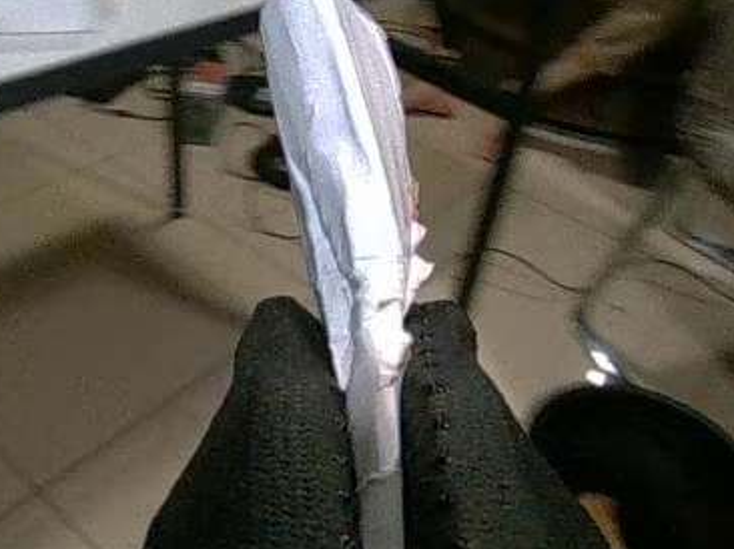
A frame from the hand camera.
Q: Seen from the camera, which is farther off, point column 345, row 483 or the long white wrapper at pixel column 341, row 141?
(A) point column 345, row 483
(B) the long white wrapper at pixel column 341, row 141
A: (B)
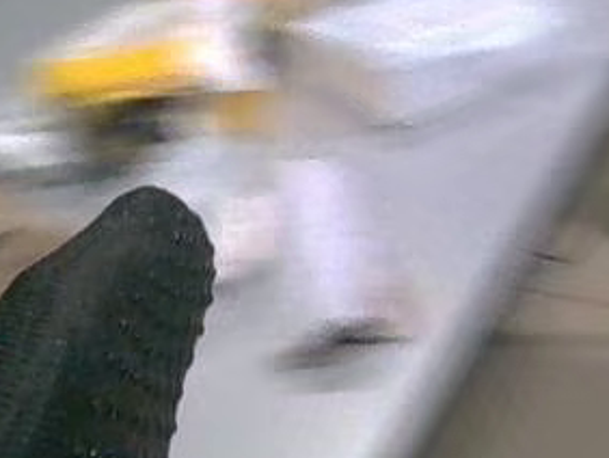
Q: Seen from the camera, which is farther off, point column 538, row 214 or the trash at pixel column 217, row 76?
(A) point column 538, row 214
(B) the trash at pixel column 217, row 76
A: (B)
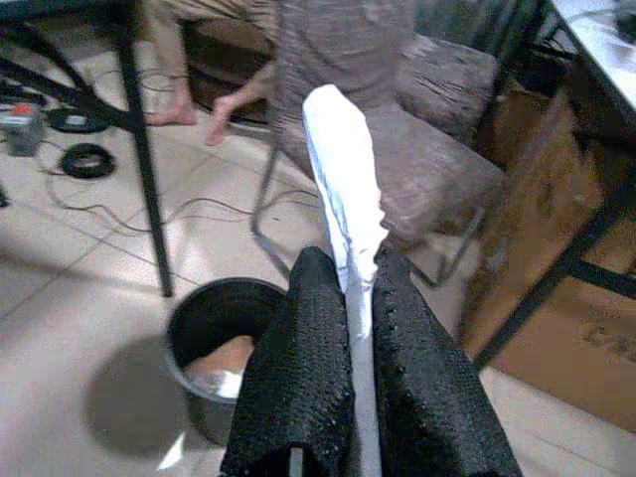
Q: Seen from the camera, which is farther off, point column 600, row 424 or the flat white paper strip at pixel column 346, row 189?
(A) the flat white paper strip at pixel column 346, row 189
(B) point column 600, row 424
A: (B)
